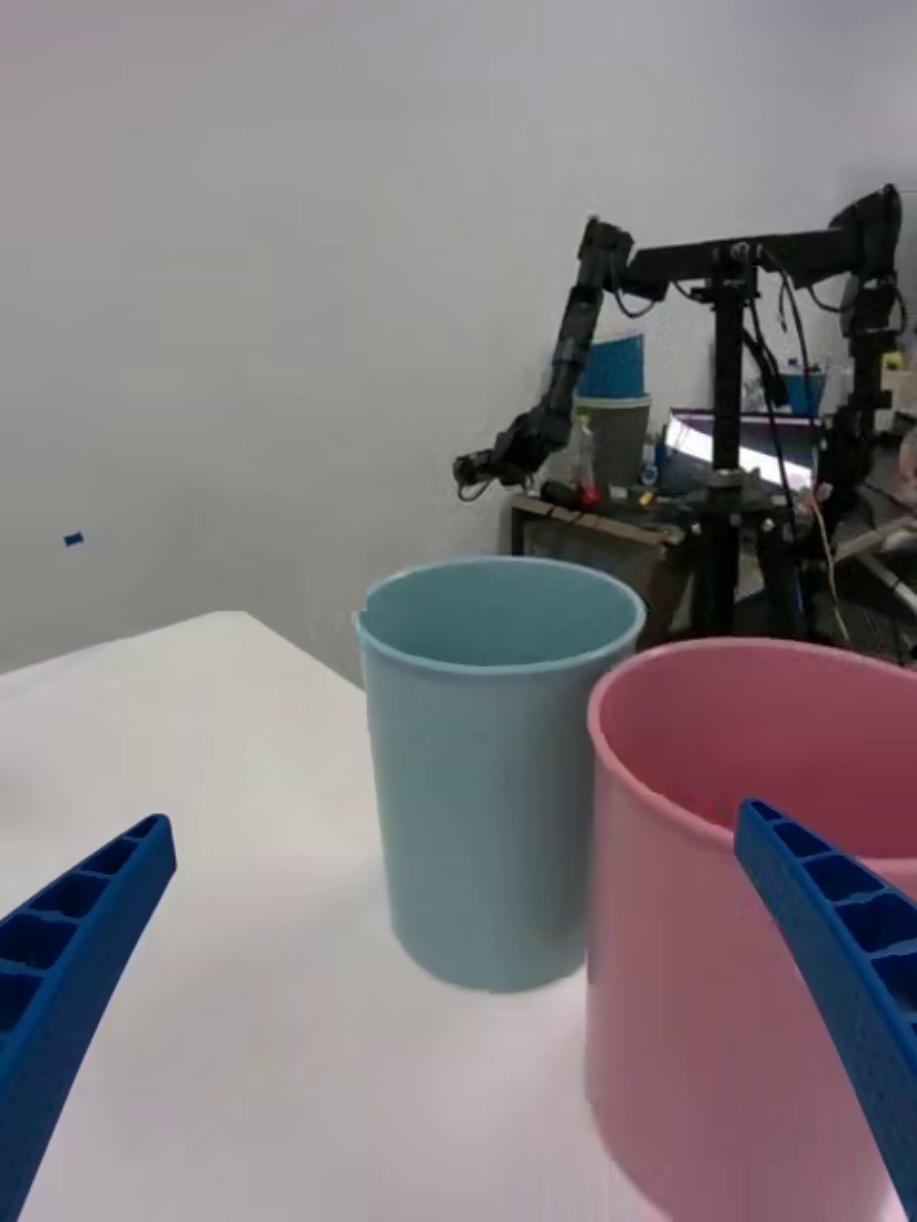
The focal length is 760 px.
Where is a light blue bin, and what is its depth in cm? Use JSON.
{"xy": [491, 802], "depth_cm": 39.2}
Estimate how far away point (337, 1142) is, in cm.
37.0
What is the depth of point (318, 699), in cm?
77.8
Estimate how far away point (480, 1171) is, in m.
0.35
